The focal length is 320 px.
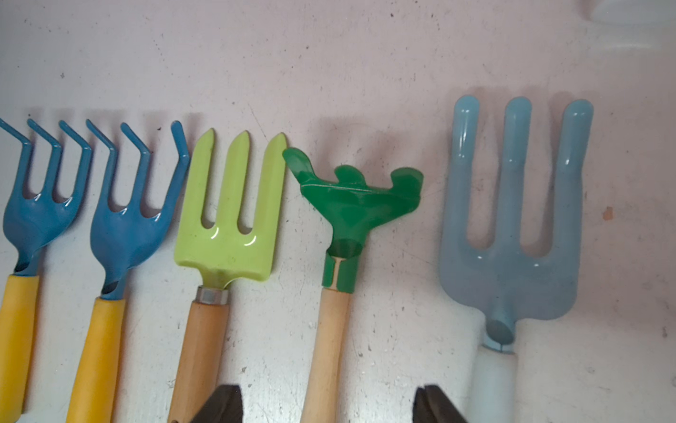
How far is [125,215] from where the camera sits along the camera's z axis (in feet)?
0.74

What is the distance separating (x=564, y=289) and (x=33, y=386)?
0.36 metres

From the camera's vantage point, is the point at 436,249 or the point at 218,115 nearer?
the point at 436,249

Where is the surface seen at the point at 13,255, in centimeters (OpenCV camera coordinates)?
(-26.2, 3.3, 25.5)

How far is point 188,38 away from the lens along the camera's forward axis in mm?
239

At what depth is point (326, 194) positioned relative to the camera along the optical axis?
0.615 ft

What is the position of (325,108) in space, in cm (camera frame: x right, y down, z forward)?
(-0.8, -6.1, 20.7)

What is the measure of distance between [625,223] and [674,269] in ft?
0.09

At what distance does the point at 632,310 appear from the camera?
0.513 ft

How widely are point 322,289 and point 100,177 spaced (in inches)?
7.64

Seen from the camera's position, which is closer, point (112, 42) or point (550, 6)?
point (550, 6)

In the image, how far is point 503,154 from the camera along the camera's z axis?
17.4cm

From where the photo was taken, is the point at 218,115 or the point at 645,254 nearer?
the point at 645,254

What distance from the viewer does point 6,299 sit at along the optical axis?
0.750 feet

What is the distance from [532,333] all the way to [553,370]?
19mm

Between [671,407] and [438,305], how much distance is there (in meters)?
0.11

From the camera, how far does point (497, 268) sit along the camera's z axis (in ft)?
0.54

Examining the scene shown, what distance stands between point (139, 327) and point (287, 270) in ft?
0.38

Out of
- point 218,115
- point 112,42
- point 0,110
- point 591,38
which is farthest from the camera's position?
point 0,110

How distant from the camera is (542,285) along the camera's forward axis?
0.16 metres

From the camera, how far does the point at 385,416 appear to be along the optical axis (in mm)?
176

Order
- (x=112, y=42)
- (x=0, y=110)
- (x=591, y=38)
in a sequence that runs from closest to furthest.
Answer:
(x=591, y=38)
(x=112, y=42)
(x=0, y=110)

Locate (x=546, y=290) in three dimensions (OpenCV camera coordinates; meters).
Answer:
(0.102, 0.036, 0.157)
